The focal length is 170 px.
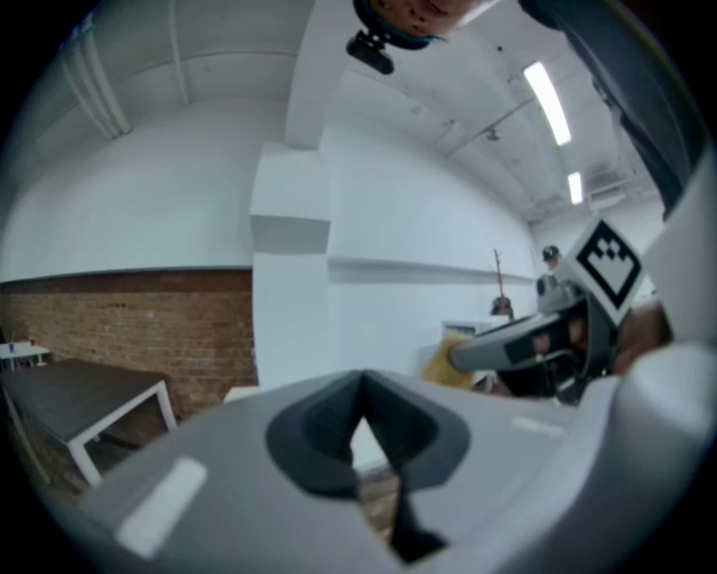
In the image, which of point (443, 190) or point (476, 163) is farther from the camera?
point (476, 163)

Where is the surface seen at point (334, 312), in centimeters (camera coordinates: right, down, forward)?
(-17.1, 17.4, 111.2)

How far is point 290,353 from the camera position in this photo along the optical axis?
81.1 cm

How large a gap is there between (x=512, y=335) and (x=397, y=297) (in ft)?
4.102

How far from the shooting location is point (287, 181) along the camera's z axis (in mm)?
774

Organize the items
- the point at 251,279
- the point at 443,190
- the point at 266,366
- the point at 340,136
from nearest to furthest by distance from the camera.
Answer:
the point at 266,366, the point at 251,279, the point at 340,136, the point at 443,190

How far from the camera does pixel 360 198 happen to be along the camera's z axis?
1.183 metres

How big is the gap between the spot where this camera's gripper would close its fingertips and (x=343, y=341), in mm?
1055

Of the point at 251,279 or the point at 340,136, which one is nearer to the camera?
the point at 251,279

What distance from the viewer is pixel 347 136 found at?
4.155 ft

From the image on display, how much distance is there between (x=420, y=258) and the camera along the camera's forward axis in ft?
4.329

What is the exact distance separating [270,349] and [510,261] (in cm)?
335.4

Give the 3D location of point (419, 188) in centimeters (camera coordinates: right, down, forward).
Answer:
(59.4, -97.3, 149.7)

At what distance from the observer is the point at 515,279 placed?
243.8cm

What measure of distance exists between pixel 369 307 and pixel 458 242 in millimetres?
1214

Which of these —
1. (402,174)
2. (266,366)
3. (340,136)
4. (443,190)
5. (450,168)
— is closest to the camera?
(266,366)

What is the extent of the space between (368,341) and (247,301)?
2.785 ft

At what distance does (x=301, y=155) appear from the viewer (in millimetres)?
829

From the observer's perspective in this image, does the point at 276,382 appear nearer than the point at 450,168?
Yes

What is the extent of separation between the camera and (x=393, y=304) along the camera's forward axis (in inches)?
51.54

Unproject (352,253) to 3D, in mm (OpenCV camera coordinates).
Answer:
(-49, -209, 1076)

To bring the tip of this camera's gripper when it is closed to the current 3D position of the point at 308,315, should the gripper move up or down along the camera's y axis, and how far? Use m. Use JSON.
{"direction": "down", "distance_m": 0.105}

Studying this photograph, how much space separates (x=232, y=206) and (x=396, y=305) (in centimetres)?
132.7

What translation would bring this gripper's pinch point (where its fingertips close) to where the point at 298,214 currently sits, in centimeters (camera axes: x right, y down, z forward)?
(-31.4, -41.1, 66.7)

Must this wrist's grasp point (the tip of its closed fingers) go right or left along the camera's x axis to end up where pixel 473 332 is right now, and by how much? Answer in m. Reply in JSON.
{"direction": "right", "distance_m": 0.757}

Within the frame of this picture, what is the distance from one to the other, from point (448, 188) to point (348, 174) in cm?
132.2

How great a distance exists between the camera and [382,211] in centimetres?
124.5
